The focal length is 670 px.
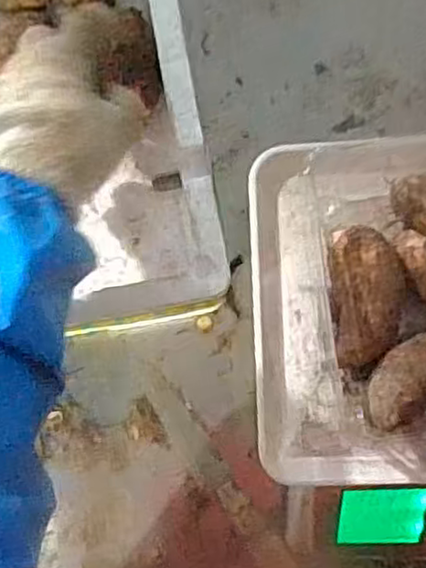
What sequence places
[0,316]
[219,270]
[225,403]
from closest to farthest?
[0,316]
[219,270]
[225,403]

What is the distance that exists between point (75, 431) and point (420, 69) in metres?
0.37

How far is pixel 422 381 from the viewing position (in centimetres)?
38.2

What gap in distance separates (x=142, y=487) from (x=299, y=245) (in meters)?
0.21

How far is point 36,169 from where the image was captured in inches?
14.07

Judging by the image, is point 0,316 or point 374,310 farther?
point 374,310

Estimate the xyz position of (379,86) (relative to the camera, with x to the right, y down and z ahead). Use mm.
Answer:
(118, -140, 540)

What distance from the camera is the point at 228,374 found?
506 millimetres

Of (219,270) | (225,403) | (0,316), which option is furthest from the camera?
(225,403)

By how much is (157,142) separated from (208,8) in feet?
0.38

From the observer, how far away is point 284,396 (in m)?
0.43

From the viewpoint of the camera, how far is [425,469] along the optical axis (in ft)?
1.36

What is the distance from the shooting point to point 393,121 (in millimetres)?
536

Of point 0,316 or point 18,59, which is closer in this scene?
point 0,316

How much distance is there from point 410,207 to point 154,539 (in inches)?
11.43

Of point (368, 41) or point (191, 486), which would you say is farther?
point (368, 41)

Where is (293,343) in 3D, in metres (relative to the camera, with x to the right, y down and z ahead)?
(0.049, 0.040, 0.433)

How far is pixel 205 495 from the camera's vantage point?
48.6 centimetres

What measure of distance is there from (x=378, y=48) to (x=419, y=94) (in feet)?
0.15

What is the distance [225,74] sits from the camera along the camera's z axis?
542mm

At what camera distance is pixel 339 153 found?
439 millimetres

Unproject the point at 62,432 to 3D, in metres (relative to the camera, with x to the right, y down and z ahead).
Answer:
(-0.117, 0.115, 0.499)

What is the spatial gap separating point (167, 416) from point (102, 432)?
0.05m
